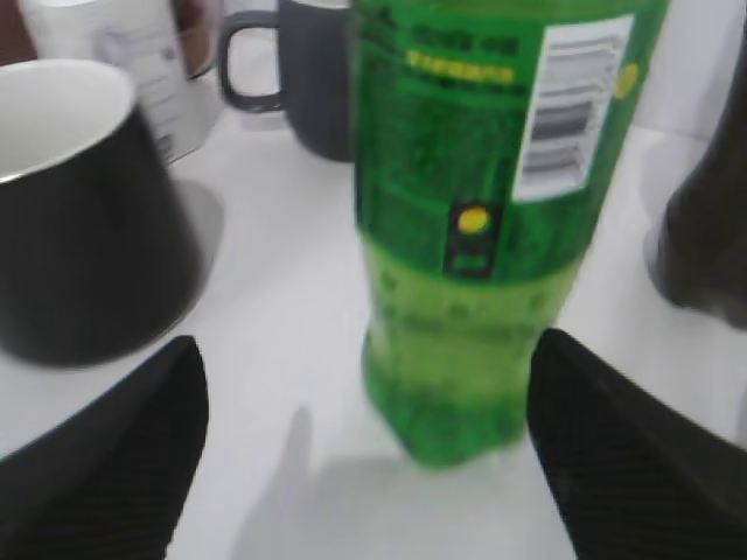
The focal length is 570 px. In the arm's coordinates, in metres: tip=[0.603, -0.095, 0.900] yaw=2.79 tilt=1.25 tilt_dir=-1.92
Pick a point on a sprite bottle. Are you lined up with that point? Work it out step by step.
Sprite bottle: pixel (489, 209)
Where the gripper would land if lowered vertically: (375, 515)
Error right in the image: about 0.023 m
Error up in the image: about 0.015 m
Image right, in the arm's axes = (cos(yaw), sin(yaw)) = (cos(2.79), sin(2.79)) = (-0.939, 0.344)
Image up, in the arm's axes = (-sin(yaw), cos(yaw)) = (-0.344, -0.939)
Move = error right * image right + error up * image up = 0.023 * (-0.939, 0.344) + 0.015 * (-0.344, -0.939) = (-0.027, -0.006) m
Target = tip + move = (0.603, -0.095) + (-0.027, -0.006) = (0.576, -0.101) m
Length of the move = sqrt((-0.027)^2 + (-0.006)^2) = 0.028 m
Lined up (within 0.02 m)? 0.028 >= 0.02, so no
